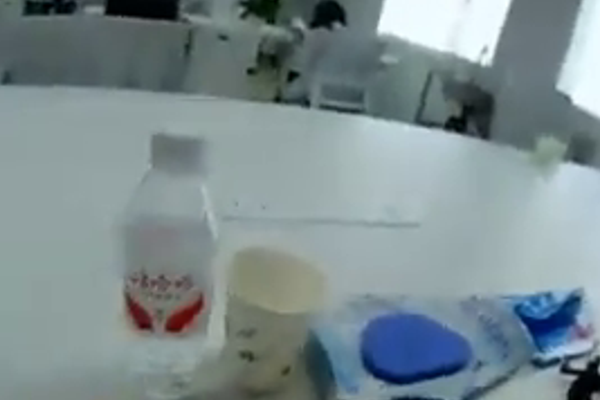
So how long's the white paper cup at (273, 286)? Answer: Roughly 9.7 cm
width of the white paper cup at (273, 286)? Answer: Roughly 5.4 cm
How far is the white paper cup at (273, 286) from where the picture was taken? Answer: Roughly 31.5 cm
